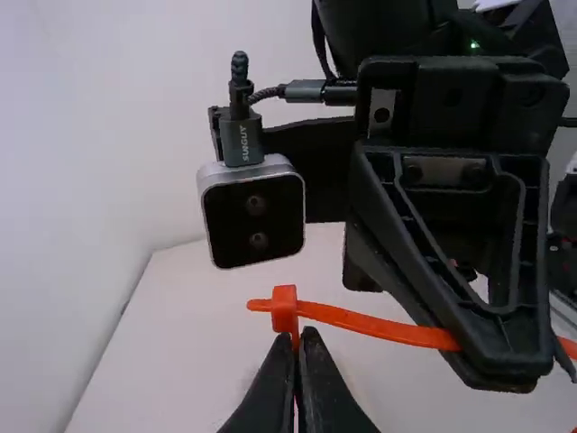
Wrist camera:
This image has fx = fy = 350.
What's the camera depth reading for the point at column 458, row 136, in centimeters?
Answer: 13.1
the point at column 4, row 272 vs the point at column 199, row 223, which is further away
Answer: point at column 199, row 223
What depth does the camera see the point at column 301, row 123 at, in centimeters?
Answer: 15.3
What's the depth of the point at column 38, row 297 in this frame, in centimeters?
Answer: 50.4
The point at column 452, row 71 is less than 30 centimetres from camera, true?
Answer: Yes
